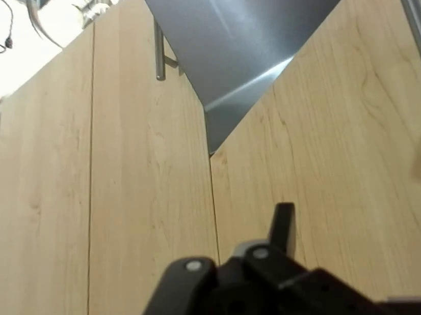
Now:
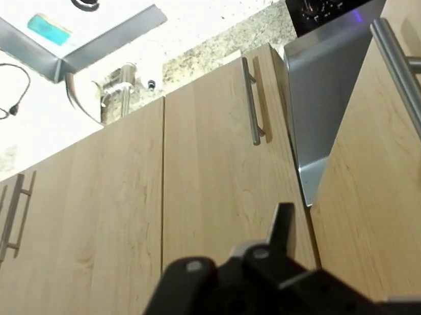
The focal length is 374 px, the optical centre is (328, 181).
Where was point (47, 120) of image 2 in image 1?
[32, 51]
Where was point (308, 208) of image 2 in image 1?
[210, 156]
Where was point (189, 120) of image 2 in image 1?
[114, 51]
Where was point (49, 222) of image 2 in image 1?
[10, 166]
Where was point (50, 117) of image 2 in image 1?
[34, 49]
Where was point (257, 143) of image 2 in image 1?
[161, 78]
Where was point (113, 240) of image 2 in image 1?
[55, 187]
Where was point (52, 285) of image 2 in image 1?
[13, 230]
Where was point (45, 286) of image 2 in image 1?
[9, 230]
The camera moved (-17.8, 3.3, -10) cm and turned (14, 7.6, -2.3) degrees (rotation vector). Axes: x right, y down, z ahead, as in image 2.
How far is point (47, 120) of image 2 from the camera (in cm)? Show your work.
In image 1: (32, 51)
Lens distortion: small
With the camera's turn undone = (32, 51) rotated by (-14, -7.6, 2.3) degrees = (-32, 125)
Parallax in x = -32 - 47 = -79 px
Pixels from centre = -32 - 328 = -360 px
Depth = (focal length * move right - pixels from centre * move ahead) / parallax = (374 * (-17.8) - (-360) * (-10)) / (-79) = (-6657.2 - 3600) / (-79) = -10257.2 / (-79) = 129.8 cm
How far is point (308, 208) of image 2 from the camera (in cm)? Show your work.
In image 1: (210, 156)
Lens distortion: small
With the camera's turn undone = (210, 156) rotated by (-14, -7.6, 2.3) degrees = (150, 243)
Parallax in x = 150 - 308 = -158 px
Pixels from centre = 150 - 328 = -178 px
Depth = (focal length * move right - pixels from centre * move ahead) / parallax = (374 * (-17.8) - (-178) * (-10)) / (-158) = (-6657.2 - 1780) / (-158) = -8437.2 / (-158) = 53.4 cm
